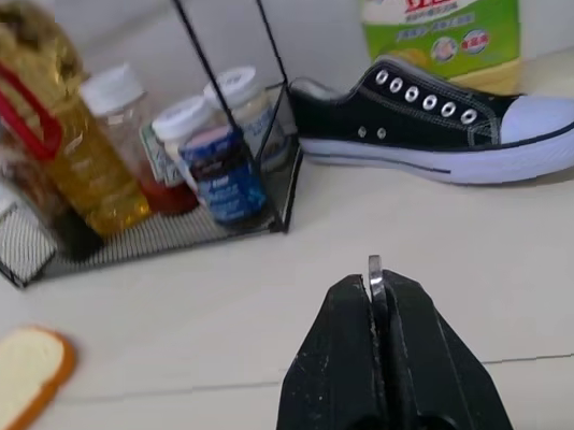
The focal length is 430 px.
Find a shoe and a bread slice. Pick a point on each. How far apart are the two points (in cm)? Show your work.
Shoe: at (421, 125), depth ≈ 34.9 cm
Bread slice: at (32, 359), depth ≈ 32.5 cm
Difference in the image plane ≈ 35.6 cm
Depth difference = 34.9 - 32.5 = 2.4 cm
Straight-line distance = √(difference in the image plane² + depth difference²) = √(35.6² + 2.4²) = 35.7 cm
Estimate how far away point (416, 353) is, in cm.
6.8
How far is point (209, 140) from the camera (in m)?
0.349
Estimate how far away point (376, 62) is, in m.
0.371
